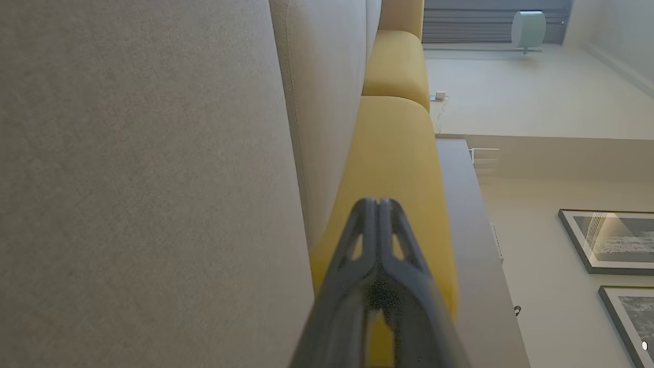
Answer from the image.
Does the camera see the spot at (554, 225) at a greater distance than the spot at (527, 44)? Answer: no
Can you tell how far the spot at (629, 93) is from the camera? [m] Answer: 2.47 meters
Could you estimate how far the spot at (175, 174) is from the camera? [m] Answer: 0.23 meters
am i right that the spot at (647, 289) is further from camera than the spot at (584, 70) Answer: no
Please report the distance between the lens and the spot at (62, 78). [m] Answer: 0.16 meters
